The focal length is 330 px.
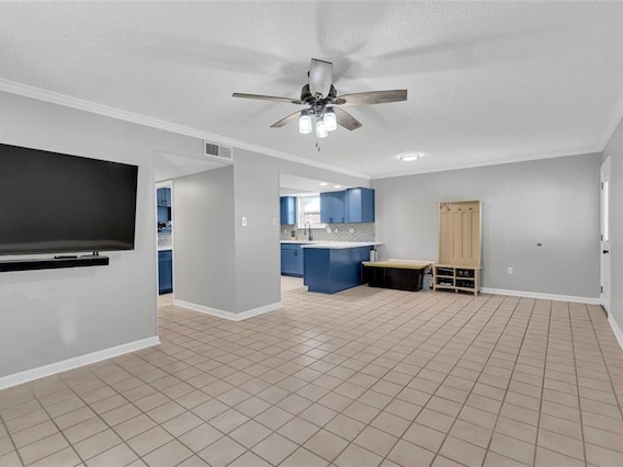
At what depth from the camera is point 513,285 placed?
608 centimetres

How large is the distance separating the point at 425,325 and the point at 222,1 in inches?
158

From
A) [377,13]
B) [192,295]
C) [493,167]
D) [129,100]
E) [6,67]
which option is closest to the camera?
[377,13]

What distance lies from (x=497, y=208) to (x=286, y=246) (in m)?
4.86

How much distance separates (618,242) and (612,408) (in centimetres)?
212

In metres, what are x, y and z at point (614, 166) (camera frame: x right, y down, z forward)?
(3.55, -0.79, 4.01)

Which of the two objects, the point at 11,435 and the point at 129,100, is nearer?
the point at 11,435

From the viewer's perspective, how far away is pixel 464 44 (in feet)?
7.37

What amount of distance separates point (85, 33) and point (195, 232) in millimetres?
3300

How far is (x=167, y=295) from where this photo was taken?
6330 millimetres

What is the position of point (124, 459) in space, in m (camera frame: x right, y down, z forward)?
(-1.05, 1.27, 1.83)

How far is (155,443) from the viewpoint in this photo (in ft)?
6.50

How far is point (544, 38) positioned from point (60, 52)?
3249 mm

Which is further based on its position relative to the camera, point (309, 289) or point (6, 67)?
point (309, 289)

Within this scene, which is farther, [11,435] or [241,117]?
[241,117]

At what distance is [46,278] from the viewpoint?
289cm

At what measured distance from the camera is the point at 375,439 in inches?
80.0

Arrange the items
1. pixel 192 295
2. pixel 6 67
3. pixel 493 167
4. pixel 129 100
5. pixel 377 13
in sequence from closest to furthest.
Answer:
pixel 377 13 < pixel 6 67 < pixel 129 100 < pixel 192 295 < pixel 493 167

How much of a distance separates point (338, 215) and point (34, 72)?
592 centimetres

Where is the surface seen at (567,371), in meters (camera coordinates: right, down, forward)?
(2.23, 1.20, 2.97)

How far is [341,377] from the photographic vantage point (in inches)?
113

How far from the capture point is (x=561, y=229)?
18.5ft

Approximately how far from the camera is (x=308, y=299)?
5907 mm
